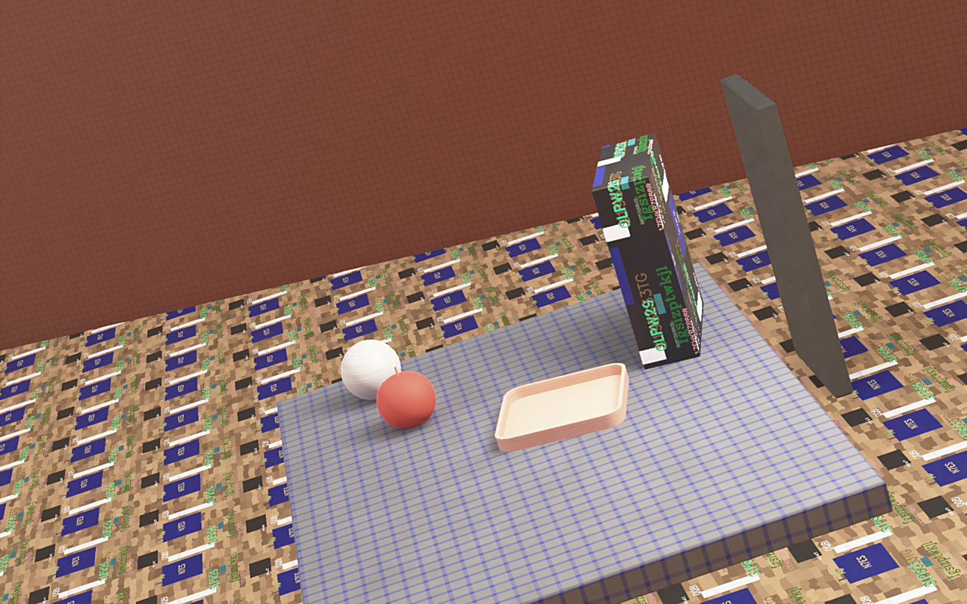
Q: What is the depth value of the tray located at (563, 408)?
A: about 2.34 m
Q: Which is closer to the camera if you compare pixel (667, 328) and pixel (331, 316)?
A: pixel (667, 328)
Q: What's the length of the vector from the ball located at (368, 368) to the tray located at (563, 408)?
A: about 0.27 m
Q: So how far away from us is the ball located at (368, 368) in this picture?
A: about 2.50 m
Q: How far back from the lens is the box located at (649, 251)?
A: about 2.33 m
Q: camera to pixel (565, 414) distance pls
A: about 2.32 m
